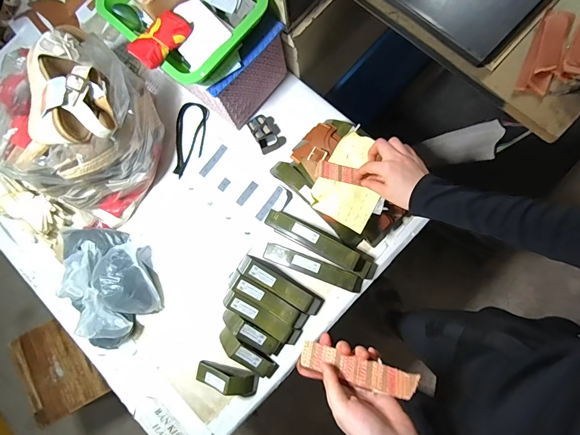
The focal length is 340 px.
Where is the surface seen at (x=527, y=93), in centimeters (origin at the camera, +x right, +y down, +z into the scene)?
(35.7, -18.6, 52.1)

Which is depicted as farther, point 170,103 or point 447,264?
point 447,264

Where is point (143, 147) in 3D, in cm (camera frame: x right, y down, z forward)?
(-26.4, -12.6, 60.5)

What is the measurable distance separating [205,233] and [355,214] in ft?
0.981

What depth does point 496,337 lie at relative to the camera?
0.430 metres

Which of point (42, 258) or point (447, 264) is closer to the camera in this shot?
point (42, 258)

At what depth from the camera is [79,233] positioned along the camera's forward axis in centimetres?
62.8

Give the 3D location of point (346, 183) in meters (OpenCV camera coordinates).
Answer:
(0.097, -0.058, 0.584)

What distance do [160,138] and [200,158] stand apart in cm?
8.7

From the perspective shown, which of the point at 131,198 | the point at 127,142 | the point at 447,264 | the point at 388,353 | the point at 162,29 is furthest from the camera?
the point at 447,264

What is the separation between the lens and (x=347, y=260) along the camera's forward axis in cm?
59.6

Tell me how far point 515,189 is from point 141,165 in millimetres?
1480

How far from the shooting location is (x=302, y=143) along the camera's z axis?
0.635 meters

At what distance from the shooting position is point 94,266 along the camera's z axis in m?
0.604

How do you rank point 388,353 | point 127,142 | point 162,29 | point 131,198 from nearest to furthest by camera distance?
1. point 162,29
2. point 127,142
3. point 131,198
4. point 388,353

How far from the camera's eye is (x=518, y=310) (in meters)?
1.294

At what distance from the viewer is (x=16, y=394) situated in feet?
4.088

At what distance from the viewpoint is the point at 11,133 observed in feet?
1.710

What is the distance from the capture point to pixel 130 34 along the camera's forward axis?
1.781 ft

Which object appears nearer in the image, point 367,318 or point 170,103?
point 170,103

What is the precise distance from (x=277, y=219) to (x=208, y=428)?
1.306 ft

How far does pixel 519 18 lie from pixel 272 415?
143.0cm

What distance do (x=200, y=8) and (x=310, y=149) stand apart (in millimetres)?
284
